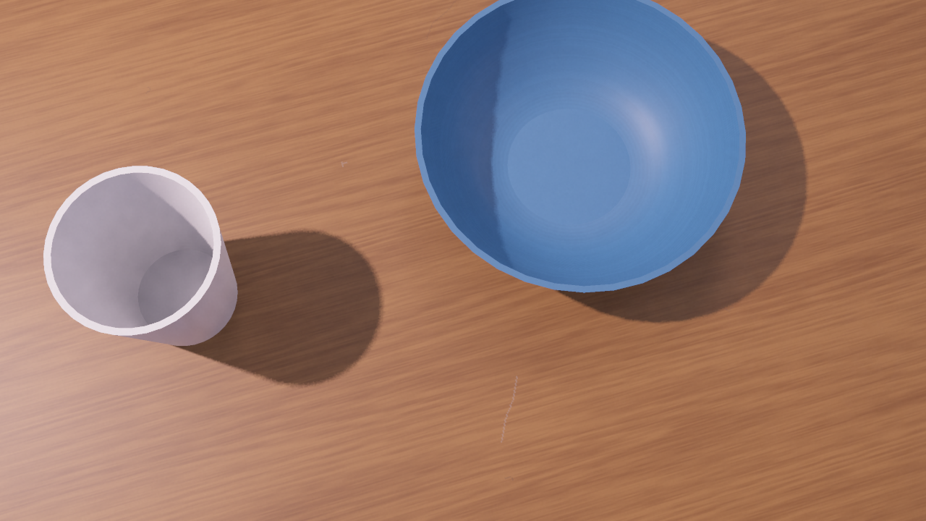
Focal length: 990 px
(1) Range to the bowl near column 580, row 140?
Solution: About 51.3 centimeters
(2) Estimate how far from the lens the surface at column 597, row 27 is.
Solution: About 50.1 centimeters
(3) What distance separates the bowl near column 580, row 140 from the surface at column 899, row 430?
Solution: About 21.2 centimeters
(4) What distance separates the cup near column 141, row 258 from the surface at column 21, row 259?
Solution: About 6.7 centimeters
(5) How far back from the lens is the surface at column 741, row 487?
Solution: About 47.1 centimeters
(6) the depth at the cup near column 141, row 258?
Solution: About 48.2 centimeters
